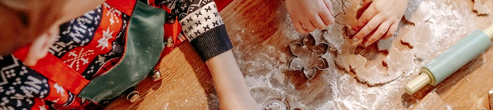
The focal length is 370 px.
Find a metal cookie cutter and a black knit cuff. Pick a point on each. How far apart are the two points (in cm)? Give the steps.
Metal cookie cutter: pixel (299, 61), depth ≈ 66.8 cm
Black knit cuff: pixel (212, 42), depth ≈ 61.2 cm
Offset across the image ≈ 15.5 cm
Depth offset = 66.8 - 61.2 = 5.6 cm
Straight-line distance = sqrt(offset across the image^2 + depth offset^2) = sqrt(15.5^2 + 5.6^2) = 16.5 cm
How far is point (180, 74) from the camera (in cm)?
66.5
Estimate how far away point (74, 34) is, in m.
0.454
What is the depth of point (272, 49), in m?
0.675
